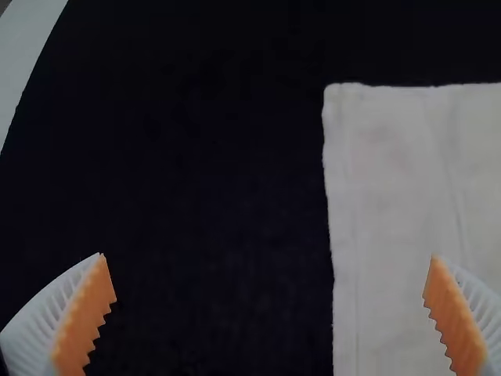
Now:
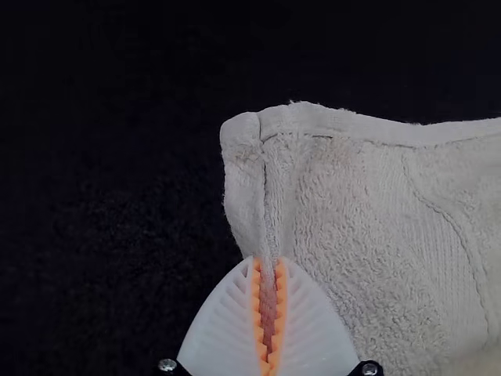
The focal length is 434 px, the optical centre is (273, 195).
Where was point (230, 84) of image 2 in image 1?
[332, 72]
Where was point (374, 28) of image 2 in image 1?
[447, 32]
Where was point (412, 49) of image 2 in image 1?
[477, 48]
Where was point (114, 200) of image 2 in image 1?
[244, 144]
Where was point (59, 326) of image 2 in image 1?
[191, 221]
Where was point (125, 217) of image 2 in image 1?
[250, 154]
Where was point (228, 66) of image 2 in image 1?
[331, 61]
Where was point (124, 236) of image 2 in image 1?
[248, 166]
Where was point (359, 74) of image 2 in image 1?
[430, 66]
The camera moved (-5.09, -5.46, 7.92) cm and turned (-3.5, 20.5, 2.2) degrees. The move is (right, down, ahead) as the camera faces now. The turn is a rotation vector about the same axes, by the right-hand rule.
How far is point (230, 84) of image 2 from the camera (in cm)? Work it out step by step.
Same point in image 1: (332, 72)
Lens distortion: too large to triangulate
Depth ~ 24.8 cm
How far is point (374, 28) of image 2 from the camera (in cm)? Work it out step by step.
Same point in image 1: (447, 32)
Lens distortion: too large to triangulate
Depth ~ 30.4 cm
